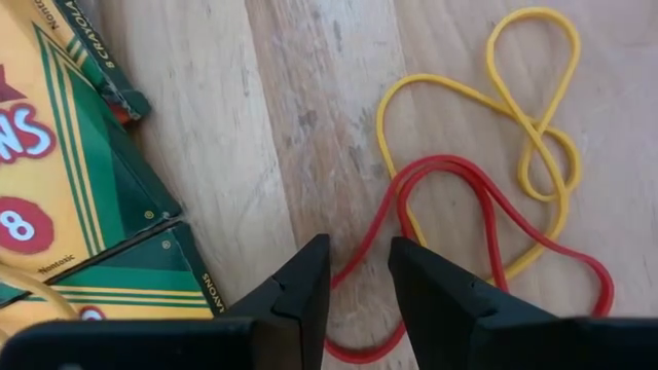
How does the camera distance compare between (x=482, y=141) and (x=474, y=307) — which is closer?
(x=474, y=307)

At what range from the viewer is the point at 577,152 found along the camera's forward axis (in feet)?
0.328

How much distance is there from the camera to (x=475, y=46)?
9.9 cm

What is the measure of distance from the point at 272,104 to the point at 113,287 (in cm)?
7.1

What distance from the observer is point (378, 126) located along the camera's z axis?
10.1cm

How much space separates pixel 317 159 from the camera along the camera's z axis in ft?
0.336

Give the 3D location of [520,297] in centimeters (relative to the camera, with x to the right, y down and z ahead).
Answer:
(6.0, 3.4, 10.5)

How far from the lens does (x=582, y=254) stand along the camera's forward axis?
102 millimetres

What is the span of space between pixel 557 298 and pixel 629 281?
23 mm

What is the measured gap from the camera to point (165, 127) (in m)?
0.102

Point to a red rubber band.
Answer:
(489, 222)

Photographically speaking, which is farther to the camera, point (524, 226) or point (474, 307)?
point (524, 226)

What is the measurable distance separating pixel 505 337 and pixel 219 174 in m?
0.085

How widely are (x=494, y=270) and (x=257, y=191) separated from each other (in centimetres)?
7.7

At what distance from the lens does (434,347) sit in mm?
74

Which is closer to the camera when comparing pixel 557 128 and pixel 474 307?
pixel 474 307

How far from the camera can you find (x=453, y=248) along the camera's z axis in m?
0.104

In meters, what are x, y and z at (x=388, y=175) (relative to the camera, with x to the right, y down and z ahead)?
(0.017, -0.004, 0.103)
